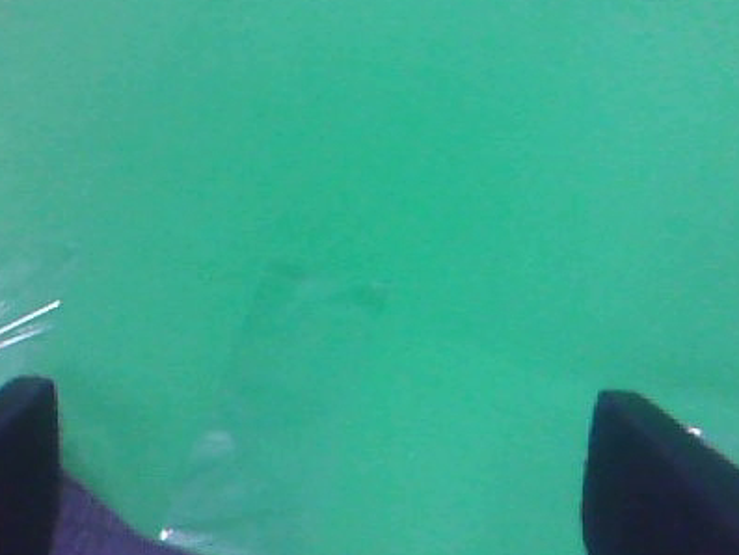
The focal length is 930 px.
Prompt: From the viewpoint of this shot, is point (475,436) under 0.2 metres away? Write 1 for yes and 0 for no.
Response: 0

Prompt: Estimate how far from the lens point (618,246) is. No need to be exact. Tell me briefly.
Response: Close to 0.45 metres.

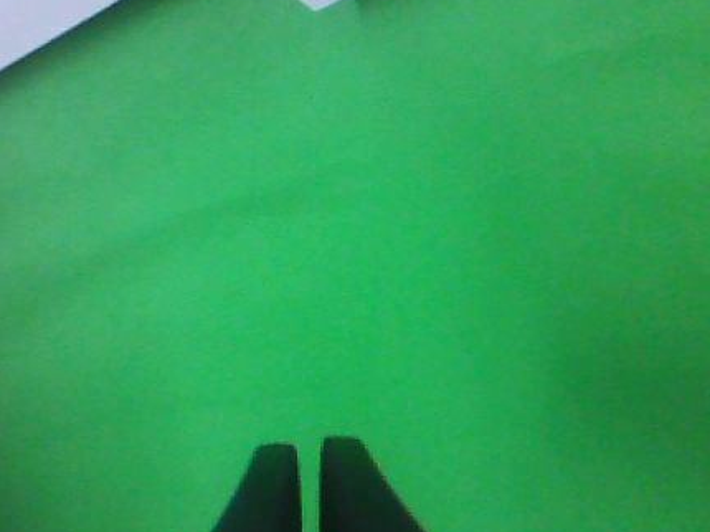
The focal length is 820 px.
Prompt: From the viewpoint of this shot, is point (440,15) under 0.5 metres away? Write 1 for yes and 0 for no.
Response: 1

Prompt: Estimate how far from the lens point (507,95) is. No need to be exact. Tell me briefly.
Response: Close to 0.20 metres.

